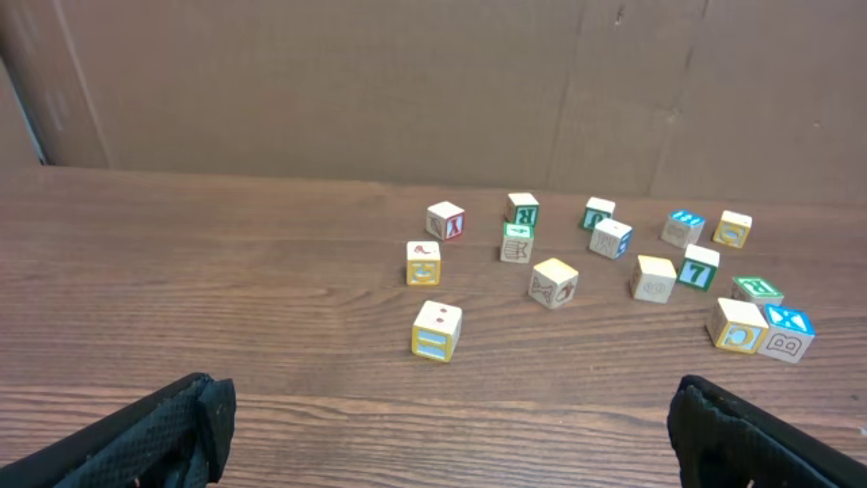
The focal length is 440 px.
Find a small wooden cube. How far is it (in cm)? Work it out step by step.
Pixel: (556, 277)
Endpoints: (533, 272), (574, 296)
Apparent size = sqrt((574 - 533)^2 + (296 - 272)^2) = 48 px
Real size ≈ 4.4 cm
Distance = focal length * real size / apparent size = 440 * 4.4 / 48 = 40.3 cm
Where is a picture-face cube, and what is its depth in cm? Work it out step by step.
Pixel: (736, 323)
Endpoints: (732, 350), (742, 303)
Apparent size = sqrt((742 - 732)^2 + (350 - 303)^2) = 48 px
Real size ≈ 4.0 cm
Distance = focal length * real size / apparent size = 440 * 4.0 / 48 = 36.7 cm
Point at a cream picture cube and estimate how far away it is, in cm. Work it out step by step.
Pixel: (654, 275)
Endpoints: (649, 300), (657, 257)
Apparent size = sqrt((657 - 649)^2 + (300 - 257)^2) = 44 px
Real size ≈ 4.0 cm
Distance = focal length * real size / apparent size = 440 * 4.0 / 44 = 40.0 cm
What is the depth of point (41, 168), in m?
0.609
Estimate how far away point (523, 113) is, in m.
0.576
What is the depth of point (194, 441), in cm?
8.2
